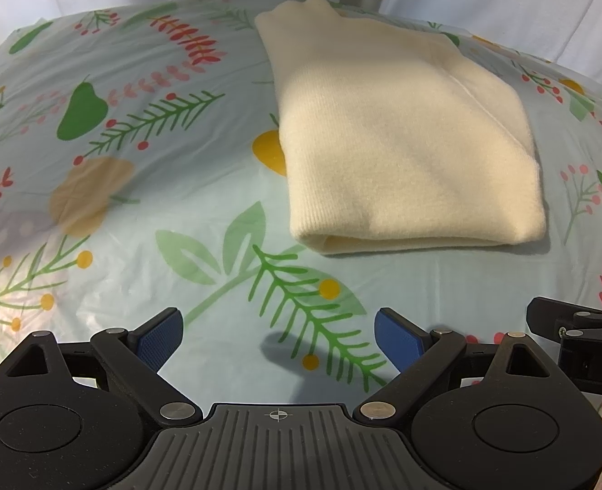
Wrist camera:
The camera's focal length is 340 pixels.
pixel column 381, row 215–the floral tablecloth seen at column 140, row 211 distance: 0.17 m
the cream knit garment seen at column 403, row 138 distance to camera: 0.22 m
sensor-to-floral tablecloth seen at column 140, row 211 distance: 0.23 m
nearest pick (pixel column 203, row 307, pixel column 276, row 217): Pixel column 203, row 307
